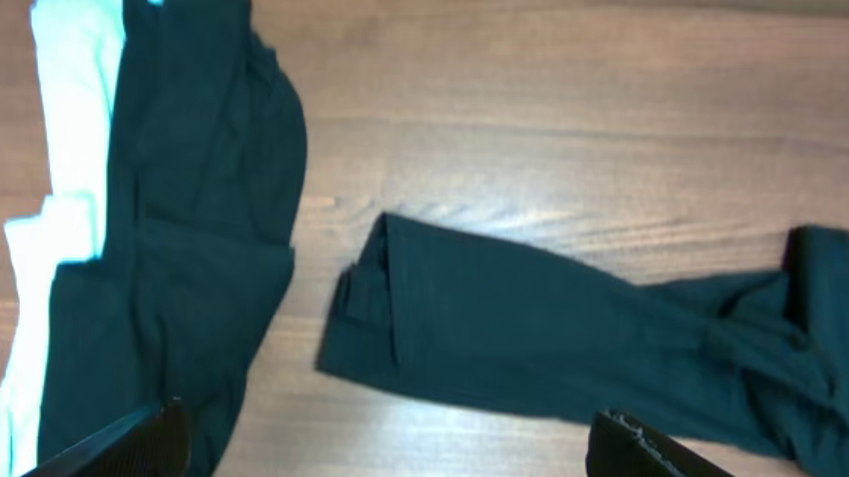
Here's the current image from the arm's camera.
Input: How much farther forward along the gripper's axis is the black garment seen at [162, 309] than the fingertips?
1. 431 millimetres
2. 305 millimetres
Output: 2. 305 millimetres
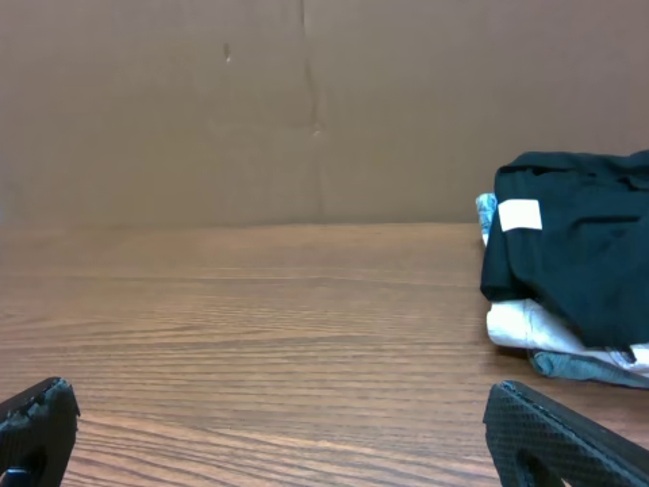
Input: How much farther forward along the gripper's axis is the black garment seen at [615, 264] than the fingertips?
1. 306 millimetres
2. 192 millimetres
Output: 2. 192 millimetres
